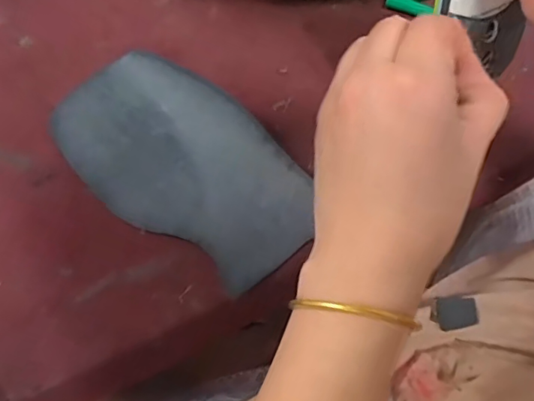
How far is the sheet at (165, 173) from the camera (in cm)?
36.1
